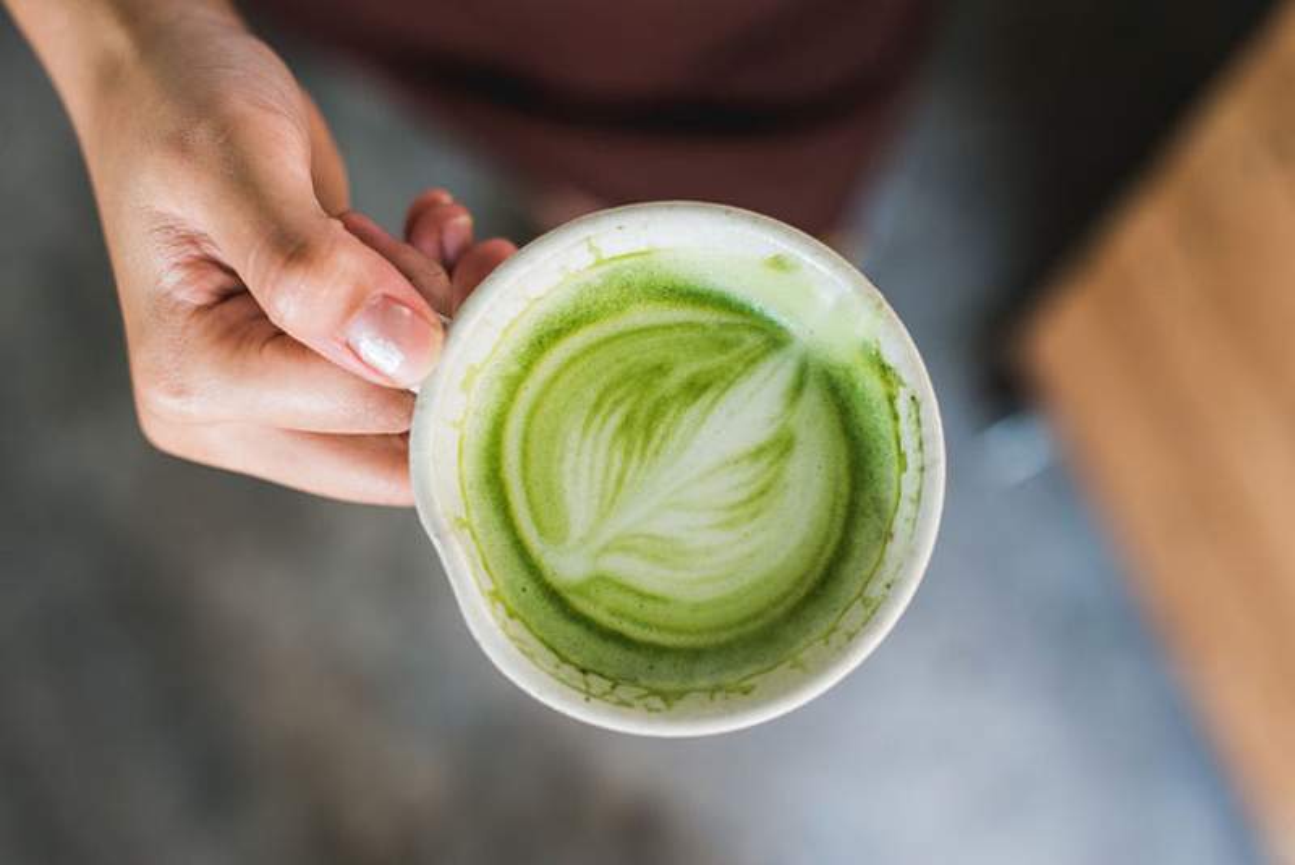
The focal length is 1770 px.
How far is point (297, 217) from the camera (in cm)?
31.8
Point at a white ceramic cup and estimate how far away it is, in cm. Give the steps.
Position in the image: (551, 274)
Endpoints: (478, 289), (876, 643)
Size in pixels = sqrt((876 - 478)^2 + (643 - 289)^2) = 533 px
Real size: about 9.8 cm
Depth = focal length * real size / size in pixels = 1770 * 9.8 / 533 = 32.5 cm
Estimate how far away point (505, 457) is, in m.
0.344
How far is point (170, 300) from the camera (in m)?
0.347
